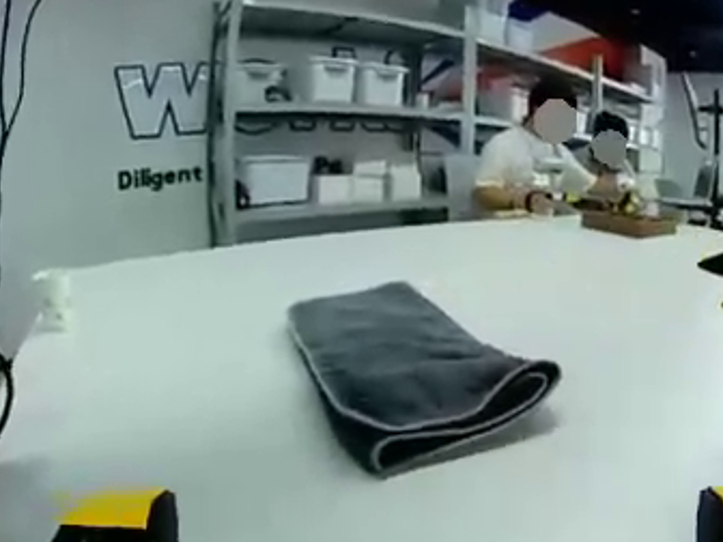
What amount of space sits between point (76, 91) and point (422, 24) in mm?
2118

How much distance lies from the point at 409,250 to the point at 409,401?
29.92 inches

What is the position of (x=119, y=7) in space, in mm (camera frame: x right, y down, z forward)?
(-1526, -1582, 2135)

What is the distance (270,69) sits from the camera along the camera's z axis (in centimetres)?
226.1

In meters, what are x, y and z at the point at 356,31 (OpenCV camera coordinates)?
(-0.081, -1.531, 2.634)

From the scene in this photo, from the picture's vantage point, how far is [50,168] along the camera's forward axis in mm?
2158

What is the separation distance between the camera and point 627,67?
14.701ft

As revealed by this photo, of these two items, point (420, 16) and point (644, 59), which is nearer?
point (420, 16)

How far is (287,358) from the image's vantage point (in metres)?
0.506

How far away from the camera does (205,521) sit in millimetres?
254

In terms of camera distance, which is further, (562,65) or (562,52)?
(562,52)

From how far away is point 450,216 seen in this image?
210.9 cm

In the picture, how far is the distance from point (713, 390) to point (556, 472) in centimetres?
24.2

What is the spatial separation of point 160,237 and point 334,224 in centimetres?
117.6

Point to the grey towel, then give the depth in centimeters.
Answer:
[414,373], 38.1 centimeters

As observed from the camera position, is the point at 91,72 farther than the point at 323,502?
Yes

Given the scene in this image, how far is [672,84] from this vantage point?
492.9 cm

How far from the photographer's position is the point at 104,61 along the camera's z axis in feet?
7.185
